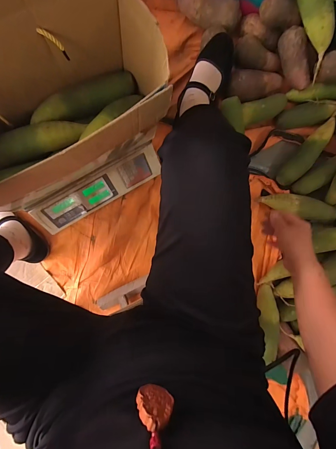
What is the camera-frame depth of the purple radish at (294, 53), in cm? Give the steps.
Edges: (293, 25), (297, 89)
Real span parallel to the image plane ≈ 16.4 cm
Span in pixels = √((297 - 293)² + (89 - 25)²) = 64 px
Focal length ≈ 260 px
Distance = focal length · real span / span in pixels = 260 · 16.4 / 64 = 66.6 cm
